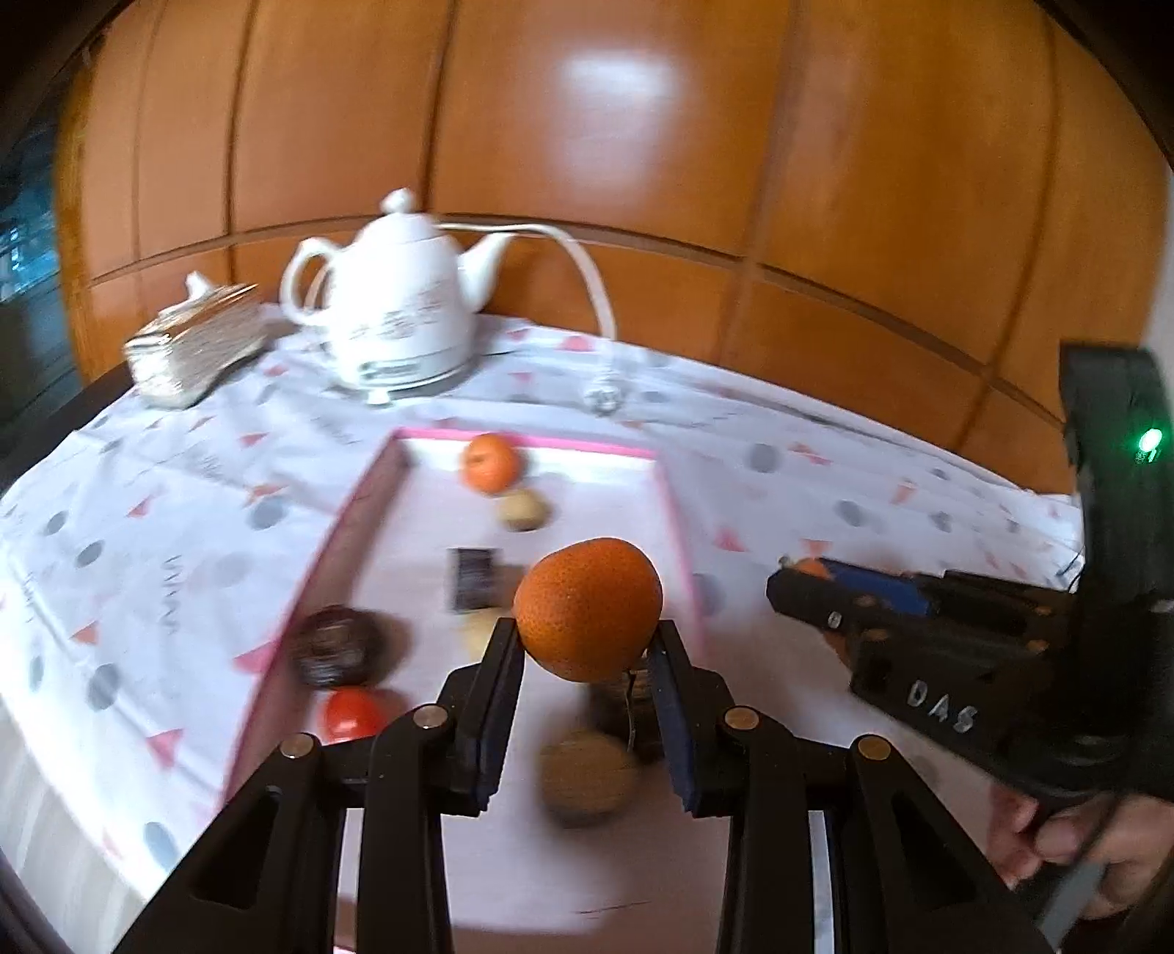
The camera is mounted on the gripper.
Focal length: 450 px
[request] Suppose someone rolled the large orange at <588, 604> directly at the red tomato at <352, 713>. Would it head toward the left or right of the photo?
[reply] left
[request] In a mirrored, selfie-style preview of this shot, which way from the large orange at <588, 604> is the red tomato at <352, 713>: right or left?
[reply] right
